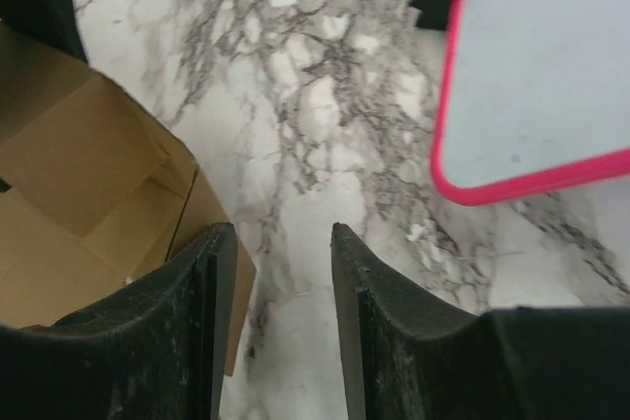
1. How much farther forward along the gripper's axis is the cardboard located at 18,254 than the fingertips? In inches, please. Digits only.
1.6
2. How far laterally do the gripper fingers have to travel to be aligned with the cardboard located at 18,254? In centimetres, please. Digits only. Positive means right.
-14.6
